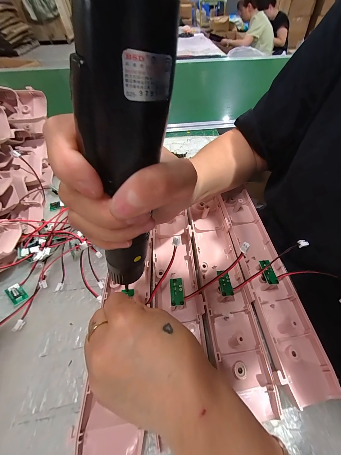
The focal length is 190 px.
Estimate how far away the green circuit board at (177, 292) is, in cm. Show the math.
Opposite edges: (176, 278), (177, 306)
Actual size ≈ 3.2 cm
Size in pixels = √((177 − 176)² + (306 − 278)²) = 28 px
Depth = focal length × actual size ÷ size in pixels = 190 × 3.2 ÷ 28 = 21.7 cm
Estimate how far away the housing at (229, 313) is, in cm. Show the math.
Opposite edges: (199, 204), (259, 421)
Actual size ≈ 28.0 cm
Size in pixels = √((259 − 199)² + (421 − 204)²) = 225 px
Depth = focal length × actual size ÷ size in pixels = 190 × 28.0 ÷ 225 = 23.6 cm
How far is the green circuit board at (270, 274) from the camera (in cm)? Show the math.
Opposite edges: (261, 260), (273, 284)
Actual size ≈ 3.3 cm
Size in pixels = √((273 − 261)² + (284 − 260)²) = 27 px
Depth = focal length × actual size ÷ size in pixels = 190 × 3.3 ÷ 27 = 23.2 cm
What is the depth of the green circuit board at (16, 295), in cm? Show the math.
Opposite edges: (11, 286), (22, 302)
Actual size ≈ 2.4 cm
Size in pixels = √((22 − 11)² + (302 − 286)²) = 19 px
Depth = focal length × actual size ÷ size in pixels = 190 × 2.4 ÷ 19 = 24.0 cm
